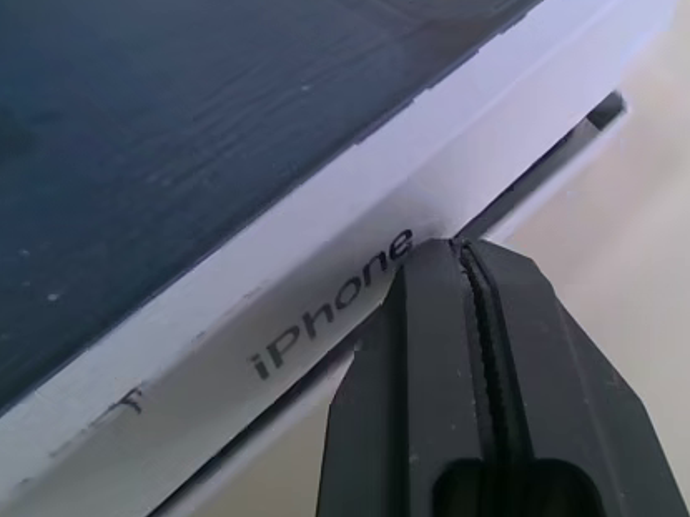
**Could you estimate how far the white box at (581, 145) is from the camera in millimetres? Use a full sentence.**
The white box at (581, 145) sits 124 mm from the camera.

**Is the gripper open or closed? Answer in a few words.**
Closed, or very nearly so

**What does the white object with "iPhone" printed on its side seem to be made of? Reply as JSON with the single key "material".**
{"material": "cardboard"}

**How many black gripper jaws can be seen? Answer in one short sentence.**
There are two black gripper jaws.

